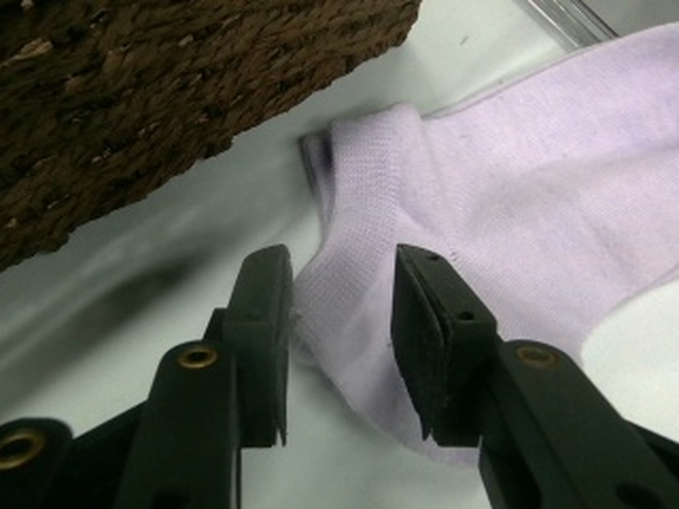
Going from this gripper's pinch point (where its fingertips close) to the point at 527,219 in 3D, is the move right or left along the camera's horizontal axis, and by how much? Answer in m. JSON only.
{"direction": "right", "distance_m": 0.055}

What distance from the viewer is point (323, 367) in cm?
10.3

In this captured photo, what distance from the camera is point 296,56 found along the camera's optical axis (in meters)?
0.124

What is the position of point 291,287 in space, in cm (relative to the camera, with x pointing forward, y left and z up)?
(9.5, 1.0, -0.7)

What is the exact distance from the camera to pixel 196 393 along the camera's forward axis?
0.060 meters

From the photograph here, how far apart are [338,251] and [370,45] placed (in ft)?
0.246

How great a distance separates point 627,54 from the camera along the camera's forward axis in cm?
16.8

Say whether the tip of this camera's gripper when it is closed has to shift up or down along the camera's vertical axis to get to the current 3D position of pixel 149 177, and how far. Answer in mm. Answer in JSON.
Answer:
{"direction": "up", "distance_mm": 28}

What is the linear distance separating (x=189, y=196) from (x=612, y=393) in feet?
0.449

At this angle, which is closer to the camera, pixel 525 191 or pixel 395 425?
pixel 395 425

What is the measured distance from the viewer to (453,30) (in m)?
0.175

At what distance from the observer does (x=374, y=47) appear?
153mm

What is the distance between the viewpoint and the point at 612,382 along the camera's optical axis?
0.143m

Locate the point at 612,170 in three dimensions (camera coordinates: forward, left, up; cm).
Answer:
(16.1, -9.0, 2.8)

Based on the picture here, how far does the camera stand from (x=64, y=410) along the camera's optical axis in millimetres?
108

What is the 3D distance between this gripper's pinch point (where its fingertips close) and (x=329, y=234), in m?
0.013

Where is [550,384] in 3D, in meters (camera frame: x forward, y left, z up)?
(0.066, -0.029, -0.018)

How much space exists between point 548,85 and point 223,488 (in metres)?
0.167

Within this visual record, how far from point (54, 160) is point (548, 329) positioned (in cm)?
13.0

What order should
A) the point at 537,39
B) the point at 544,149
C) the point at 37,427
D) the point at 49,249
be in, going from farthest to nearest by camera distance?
the point at 537,39 > the point at 544,149 > the point at 49,249 > the point at 37,427

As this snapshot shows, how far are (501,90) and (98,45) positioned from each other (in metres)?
0.134

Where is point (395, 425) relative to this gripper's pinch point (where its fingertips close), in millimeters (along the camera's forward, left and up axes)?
(2, -14, -35)

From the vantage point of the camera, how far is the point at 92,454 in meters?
0.057

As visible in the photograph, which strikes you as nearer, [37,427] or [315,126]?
[37,427]

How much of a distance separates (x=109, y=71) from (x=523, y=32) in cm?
15.6

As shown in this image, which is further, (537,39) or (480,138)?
(537,39)

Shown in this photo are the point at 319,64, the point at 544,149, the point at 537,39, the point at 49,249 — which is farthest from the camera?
the point at 537,39
